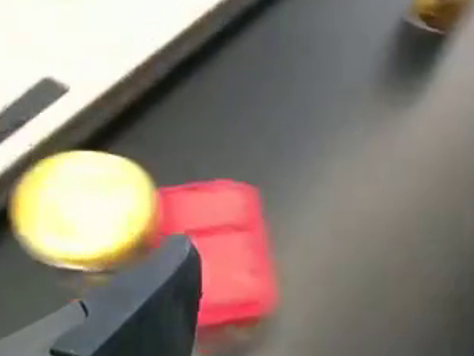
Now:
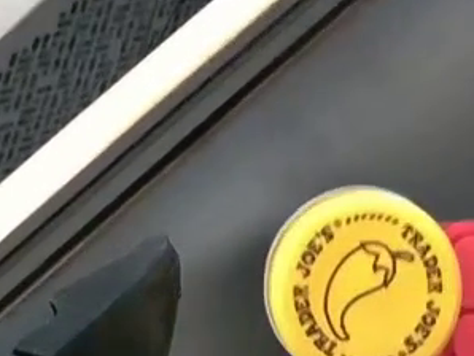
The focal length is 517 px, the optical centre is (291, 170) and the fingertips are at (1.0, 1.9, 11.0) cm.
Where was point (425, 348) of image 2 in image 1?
[135, 233]
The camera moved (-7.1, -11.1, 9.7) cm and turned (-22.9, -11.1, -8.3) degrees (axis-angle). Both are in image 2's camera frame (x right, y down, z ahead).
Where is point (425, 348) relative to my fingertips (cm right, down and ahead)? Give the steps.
Same point in image 1: (135, 233)
Lens distortion: small
Corrected for the turn = (135, 233) rotated by (22.9, 11.1, 8.3) degrees = (244, 8)
Disparity in y = 8 - 348 = -340 px
Pixels from centre = 8 - 170 = -162 px
Depth = (focal length * move down - pixels from centre * move ahead) / disparity = (517 * (-11.1) - (-162) * 9.7) / (-340) = (-5738.7 - (-1571.4)) / (-340) = -4167.3 / (-340) = 12.3 cm
Right of the camera = (x - centre x) * depth / focal length = (425 - 291) * 12.3 / 517 = 3.2 cm
Down from the camera = (y - centre y) * depth / focal length = (348 - 170) * 12.3 / 517 = 4.2 cm
Offset = (right, down, depth) - fingertips = (3.2, 4.2, 12.3) - (1.0, 1.9, 11.0) = (2.2, 2.3, 1.3) cm
If I closed now, would that point be between the fingertips? no
